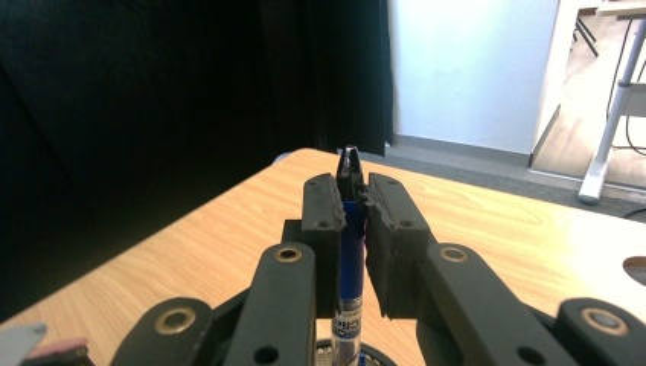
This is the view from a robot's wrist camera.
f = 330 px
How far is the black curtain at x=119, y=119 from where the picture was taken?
I'd estimate 1.049 m.
